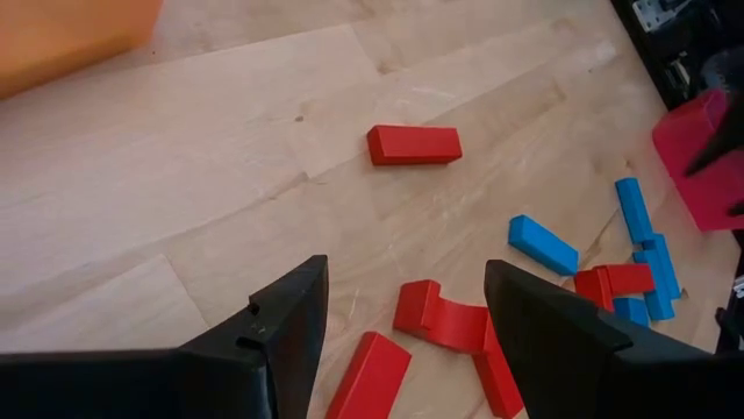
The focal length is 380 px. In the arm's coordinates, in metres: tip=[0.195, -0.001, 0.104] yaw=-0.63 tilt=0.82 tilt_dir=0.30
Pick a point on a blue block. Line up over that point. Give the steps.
Blue block: pixel (530, 238)
Spot straight below the gripper: (275, 299)
Gap right in the picture ≈ 0.209 m
Gap up in the picture ≈ 0.055 m
Picture right, in the arm's axes = (cos(yaw), sin(yaw)) = (cos(-0.63), sin(-0.63)) = (0.808, -0.589)
Picture up, in the arm's axes = (-sin(yaw), cos(yaw)) = (0.589, 0.808)
Move = gap right × picture right + gap up × picture up = 0.209 × (0.808, -0.589) + 0.055 × (0.589, 0.808) = (0.201, -0.079) m
New position = tip + move = (0.195, -0.001) + (0.201, -0.079) = (0.396, -0.080) m
Distance to move = √(0.201² + (-0.079)²) = 0.216 m
Lined up before the move (within 0.02 m)? 0.216 ≥ 0.02, so no
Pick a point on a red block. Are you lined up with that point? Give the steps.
Red block: pixel (401, 144)
Spot straight below the gripper: (275, 299)
Gap right in the picture ≈ 0.078 m
Gap up in the picture ≈ 0.108 m
Picture right, in the arm's axes = (cos(yaw), sin(yaw)) = (cos(-0.63), sin(-0.63)) = (0.808, -0.589)
Picture up, in the arm's axes = (-sin(yaw), cos(yaw)) = (0.589, 0.808)
Move = gap right × picture right + gap up × picture up = 0.078 × (0.808, -0.589) + 0.108 × (0.589, 0.808) = (0.127, 0.041) m
New position = tip + move = (0.195, -0.001) + (0.127, 0.041) = (0.322, 0.040) m
Distance to move = √(0.127² + 0.041²) = 0.133 m
Lined up (within 0.02 m)? 0.133 ≥ 0.02, so no
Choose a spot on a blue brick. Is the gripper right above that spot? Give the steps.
Blue brick: pixel (626, 185)
Spot straight below the gripper: (275, 299)
Gap right in the picture ≈ 0.405 m
Gap up in the picture ≈ 0.139 m
Picture right, in the arm's axes = (cos(yaw), sin(yaw)) = (cos(-0.63), sin(-0.63)) = (0.808, -0.589)
Picture up, in the arm's axes = (-sin(yaw), cos(yaw)) = (0.589, 0.808)
Move = gap right × picture right + gap up × picture up = 0.405 × (0.808, -0.589) + 0.139 × (0.589, 0.808) = (0.409, -0.126) m
New position = tip + move = (0.195, -0.001) + (0.409, -0.126) = (0.604, -0.127) m
Distance to move = √(0.409² + (-0.126)²) = 0.428 m
Lined up (within 0.02 m)? 0.428 ≥ 0.02, so no
